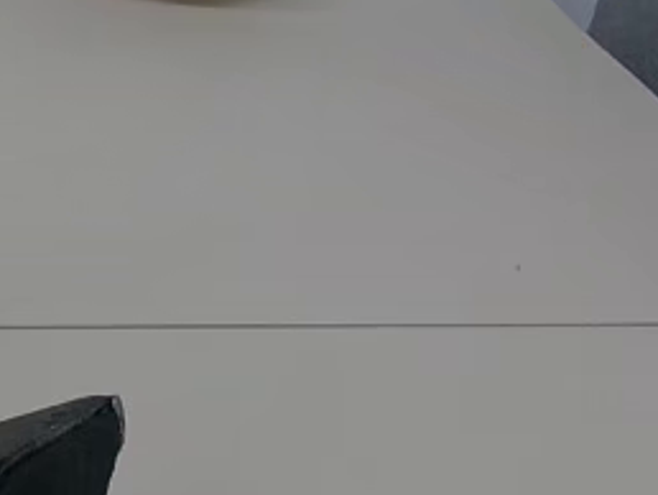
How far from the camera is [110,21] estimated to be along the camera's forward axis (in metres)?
0.51

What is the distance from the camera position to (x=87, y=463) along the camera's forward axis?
0.305ft

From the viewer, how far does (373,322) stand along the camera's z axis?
329 mm

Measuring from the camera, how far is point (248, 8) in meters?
0.57

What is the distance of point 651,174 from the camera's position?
510 millimetres

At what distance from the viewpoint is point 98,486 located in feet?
0.31

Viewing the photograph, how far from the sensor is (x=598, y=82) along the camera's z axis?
620 millimetres

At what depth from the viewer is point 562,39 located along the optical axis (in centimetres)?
67.5
